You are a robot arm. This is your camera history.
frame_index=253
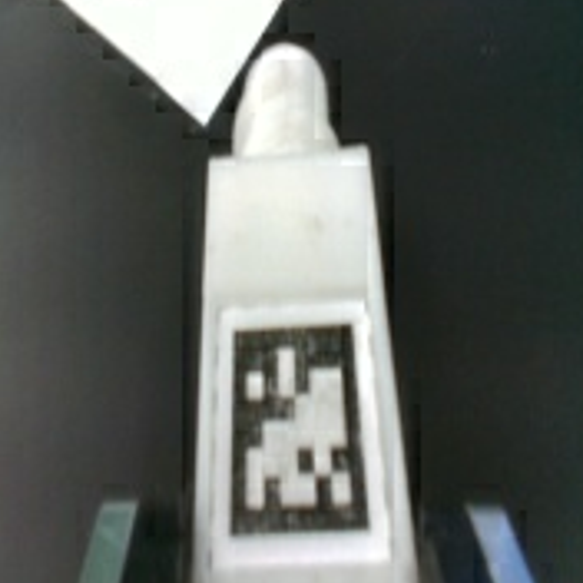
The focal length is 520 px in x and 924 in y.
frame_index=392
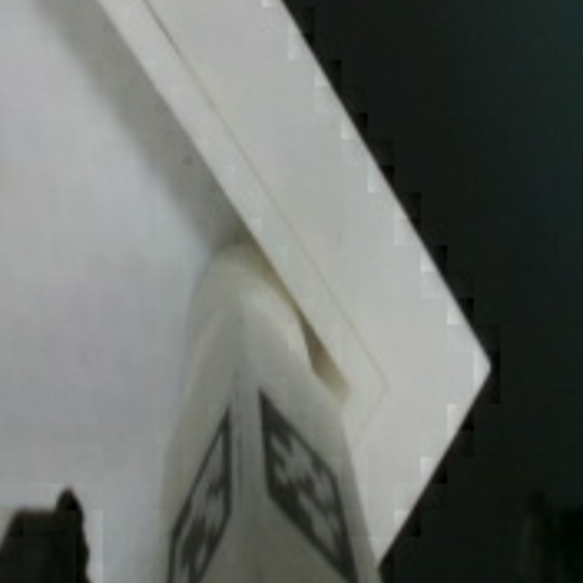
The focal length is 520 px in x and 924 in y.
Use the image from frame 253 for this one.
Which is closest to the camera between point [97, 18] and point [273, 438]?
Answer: Point [273, 438] is nearer.
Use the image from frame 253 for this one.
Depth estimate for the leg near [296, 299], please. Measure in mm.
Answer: Somewhere near 78 mm.
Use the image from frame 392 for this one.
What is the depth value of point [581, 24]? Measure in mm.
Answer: Its depth is about 157 mm.
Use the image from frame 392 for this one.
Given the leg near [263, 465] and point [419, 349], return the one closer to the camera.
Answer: The leg near [263, 465], it seems.
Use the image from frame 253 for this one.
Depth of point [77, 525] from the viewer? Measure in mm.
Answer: Roughly 110 mm from the viewpoint.
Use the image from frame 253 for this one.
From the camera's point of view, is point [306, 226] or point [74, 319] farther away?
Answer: Point [74, 319], I'd say.
